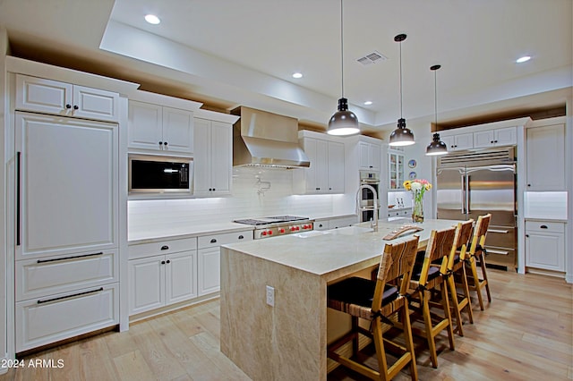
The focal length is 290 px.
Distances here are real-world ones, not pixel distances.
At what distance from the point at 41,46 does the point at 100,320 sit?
8.09ft

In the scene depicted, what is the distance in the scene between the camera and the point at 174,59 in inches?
118

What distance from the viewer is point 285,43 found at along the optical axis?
3074mm

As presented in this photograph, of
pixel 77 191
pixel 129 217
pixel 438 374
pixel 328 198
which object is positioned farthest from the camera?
pixel 328 198

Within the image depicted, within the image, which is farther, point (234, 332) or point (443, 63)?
point (443, 63)

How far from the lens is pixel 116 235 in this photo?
2.79 m

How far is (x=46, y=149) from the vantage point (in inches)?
96.7

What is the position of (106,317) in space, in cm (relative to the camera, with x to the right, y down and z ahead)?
(-168, 119, 275)

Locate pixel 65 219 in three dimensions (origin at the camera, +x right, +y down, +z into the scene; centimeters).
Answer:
(-191, 25, 254)

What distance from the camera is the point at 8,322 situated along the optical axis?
2.28 metres

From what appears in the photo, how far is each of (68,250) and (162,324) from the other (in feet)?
3.74

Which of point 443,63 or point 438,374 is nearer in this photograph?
point 438,374

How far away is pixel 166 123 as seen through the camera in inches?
135

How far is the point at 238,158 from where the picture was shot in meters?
4.29

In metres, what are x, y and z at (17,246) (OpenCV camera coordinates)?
(-2.14, 0.44, 2.33)

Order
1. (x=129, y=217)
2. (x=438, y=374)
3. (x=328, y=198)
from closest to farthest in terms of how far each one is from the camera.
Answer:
(x=438, y=374)
(x=129, y=217)
(x=328, y=198)

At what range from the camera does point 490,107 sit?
4.68m

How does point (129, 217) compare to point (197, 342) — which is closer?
point (197, 342)

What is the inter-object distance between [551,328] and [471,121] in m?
4.00

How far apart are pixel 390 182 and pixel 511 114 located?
2.35m

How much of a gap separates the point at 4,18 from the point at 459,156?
6.12 m

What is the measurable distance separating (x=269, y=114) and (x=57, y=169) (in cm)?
288

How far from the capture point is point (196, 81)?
334cm
